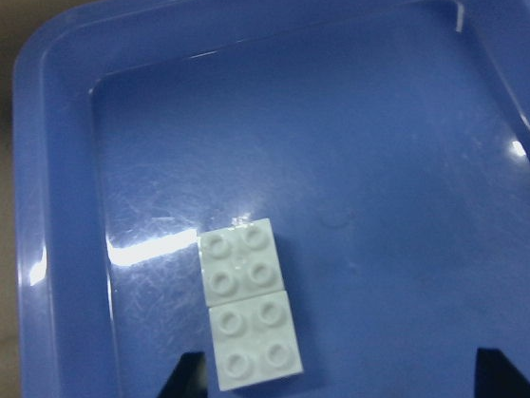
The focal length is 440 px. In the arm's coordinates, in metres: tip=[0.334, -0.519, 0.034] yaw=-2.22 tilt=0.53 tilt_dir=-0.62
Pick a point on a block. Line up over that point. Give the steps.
Block: at (256, 350)
Where the gripper would land: (336, 365)
Offset right in the image ≈ -0.031 m
Offset up in the image ≈ 0.005 m
Image right, in the arm's axes = (cos(yaw), sin(yaw)) = (cos(-2.22), sin(-2.22)) = (-0.605, -0.797)
Image up, in the arm's axes = (-sin(yaw), cos(yaw)) = (0.797, -0.605)
Move = offset right · image right + offset up · image up = -0.031 · (-0.605, -0.797) + 0.005 · (0.797, -0.605) = (0.023, 0.022) m
New position = tip + move = (0.334, -0.519) + (0.023, 0.022) = (0.357, -0.497) m
Length of the move = √(0.023² + 0.022²) = 0.032 m
Lined up before the move (within 0.02 m)? 0.032 ≥ 0.02, so no
